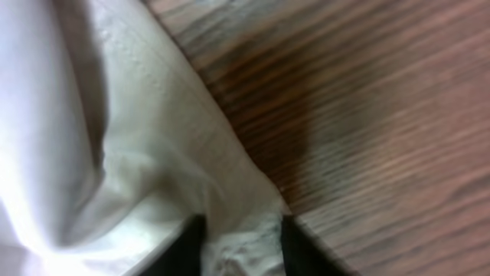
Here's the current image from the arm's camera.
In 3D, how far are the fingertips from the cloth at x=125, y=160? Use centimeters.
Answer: 5.0 centimetres
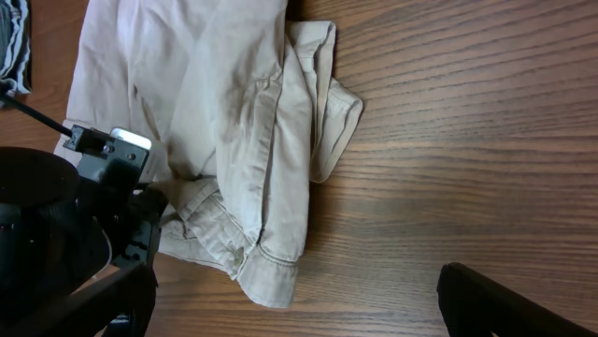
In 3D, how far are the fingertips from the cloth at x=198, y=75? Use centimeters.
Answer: 28.1 centimetres
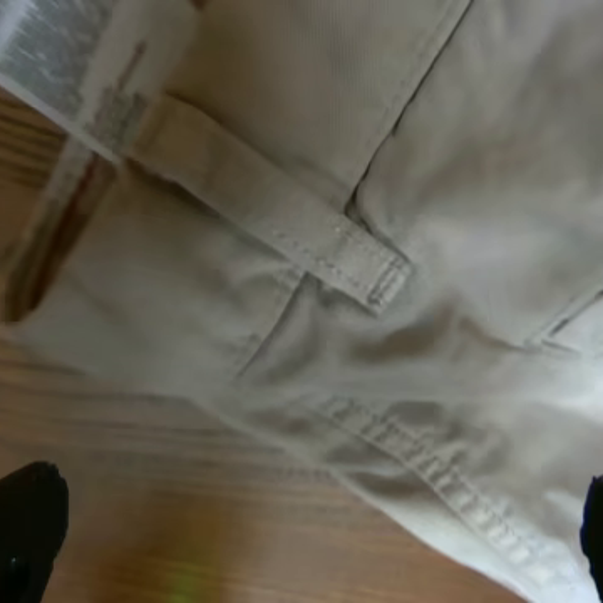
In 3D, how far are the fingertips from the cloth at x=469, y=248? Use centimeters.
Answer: 5.3 centimetres
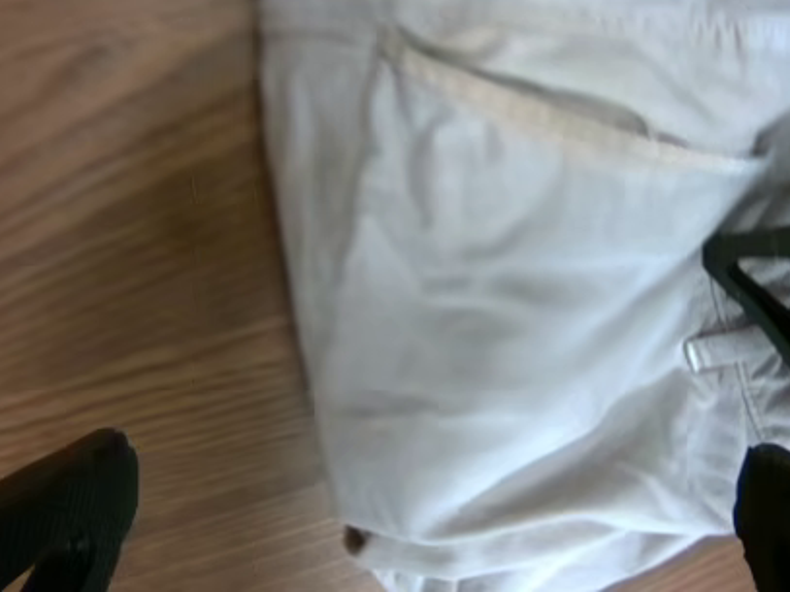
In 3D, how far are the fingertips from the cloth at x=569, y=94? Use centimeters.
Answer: 16.1 centimetres
